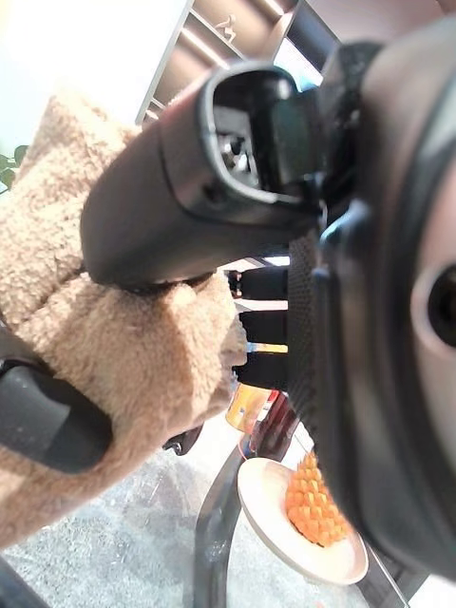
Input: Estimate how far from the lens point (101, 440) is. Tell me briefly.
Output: Around 90 millimeters.
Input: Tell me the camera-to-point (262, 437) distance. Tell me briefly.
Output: It's about 578 millimeters away.
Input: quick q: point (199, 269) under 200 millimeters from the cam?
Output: yes
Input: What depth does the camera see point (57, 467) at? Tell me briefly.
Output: Its depth is about 86 millimeters.
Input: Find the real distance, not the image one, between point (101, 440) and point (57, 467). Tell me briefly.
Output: About 14 millimeters apart.
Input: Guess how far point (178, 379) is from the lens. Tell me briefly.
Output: Looks like 95 millimeters.
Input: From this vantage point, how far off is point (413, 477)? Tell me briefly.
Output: Depth: 46 millimeters.
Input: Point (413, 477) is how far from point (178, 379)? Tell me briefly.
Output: roughly 66 millimeters
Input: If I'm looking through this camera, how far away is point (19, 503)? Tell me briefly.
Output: I'd estimate 87 millimeters.
